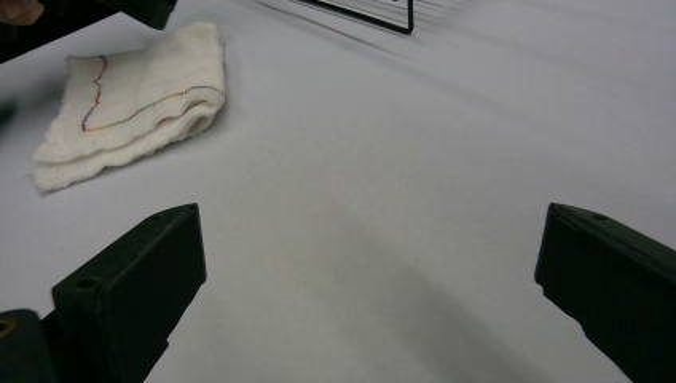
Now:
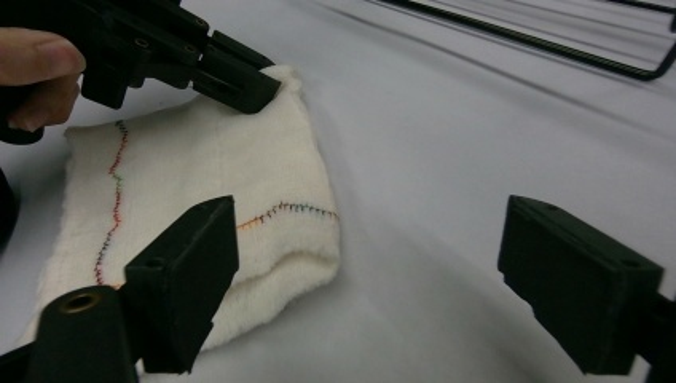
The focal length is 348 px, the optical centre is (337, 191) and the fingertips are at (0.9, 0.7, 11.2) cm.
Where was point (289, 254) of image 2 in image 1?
[193, 104]
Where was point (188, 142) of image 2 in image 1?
[144, 63]
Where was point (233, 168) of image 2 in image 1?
[170, 74]
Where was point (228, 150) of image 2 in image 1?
[168, 66]
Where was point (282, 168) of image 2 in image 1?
[198, 71]
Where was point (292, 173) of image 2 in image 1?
[203, 73]
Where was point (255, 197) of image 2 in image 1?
[180, 84]
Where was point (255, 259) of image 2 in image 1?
[174, 108]
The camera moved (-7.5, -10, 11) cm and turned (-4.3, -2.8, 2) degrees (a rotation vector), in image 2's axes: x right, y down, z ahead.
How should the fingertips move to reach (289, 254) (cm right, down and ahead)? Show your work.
Match in image 1: (193, 104)
Lens distortion: small
Without the rotation = (193, 104) rotated by (4.3, 2.8, -2) degrees = (206, 82)
Parallax in y = 82 - 254 = -172 px
Pixels from centre = 82 - 191 = -109 px
Depth = (focal length * move down - pixels from centre * move ahead) / parallax = (348 * (-10) - (-109) * 11) / (-172) = (-3480 - (-1199)) / (-172) = -2281 / (-172) = 13.3 cm
Right of the camera = (x - centre x) * depth / focal length = (289 - 337) * 13.3 / 348 = -1.8 cm
Down from the camera = (y - centre y) * depth / focal length = (254 - 191) * 13.3 / 348 = 2.4 cm
From the fingertips = (right, down, depth) - fingertips = (-1.8, 2.4, 13.3) - (0.9, 0.7, 11.2) = (-2.7, 1.7, 2.1) cm
Would closing now pinch that exact spot? no
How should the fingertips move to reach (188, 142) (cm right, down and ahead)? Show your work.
Match in image 1: (144, 63)
Lens distortion: small
Without the rotation = (144, 63) rotated by (4.3, 2.8, -2) degrees = (156, 43)
Parallax in y = 43 - 142 = -99 px
Pixels from centre = 43 - 191 = -148 px
Depth = (focal length * move down - pixels from centre * move ahead) / parallax = (348 * (-10) - (-148) * 11) / (-99) = (-3480 - (-1628)) / (-99) = -1852 / (-99) = 18.7 cm
Right of the camera = (x - centre x) * depth / focal length = (188 - 337) * 18.7 / 348 = -8.0 cm
Down from the camera = (y - centre y) * depth / focal length = (142 - 191) * 18.7 / 348 = -2.6 cm
From the fingertips = (right, down, depth) - fingertips = (-8.0, -2.6, 18.7) - (0.9, 0.7, 11.2) = (-8.9, -3.3, 7.5) cm
Would closing now pinch that exact spot? no
